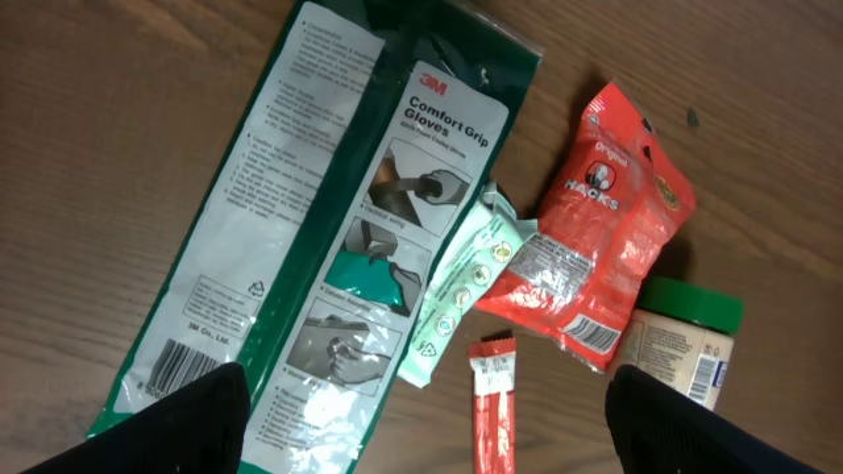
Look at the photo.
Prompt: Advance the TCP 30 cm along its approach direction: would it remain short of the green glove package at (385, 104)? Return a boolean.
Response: False

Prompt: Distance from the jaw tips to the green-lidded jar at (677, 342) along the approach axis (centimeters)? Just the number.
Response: 13.8

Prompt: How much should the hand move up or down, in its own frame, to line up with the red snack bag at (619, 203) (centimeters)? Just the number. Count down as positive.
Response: 2.4

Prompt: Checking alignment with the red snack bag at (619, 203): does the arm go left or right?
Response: right

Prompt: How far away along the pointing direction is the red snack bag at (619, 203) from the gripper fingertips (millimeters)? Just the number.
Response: 174

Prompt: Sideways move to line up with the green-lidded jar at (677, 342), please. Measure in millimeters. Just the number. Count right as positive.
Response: 158

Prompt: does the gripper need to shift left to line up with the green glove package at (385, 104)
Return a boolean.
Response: True

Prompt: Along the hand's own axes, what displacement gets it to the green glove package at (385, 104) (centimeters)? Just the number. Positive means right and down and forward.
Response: -2.1, -3.5, 16.9

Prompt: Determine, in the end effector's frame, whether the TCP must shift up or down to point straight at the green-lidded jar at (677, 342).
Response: down

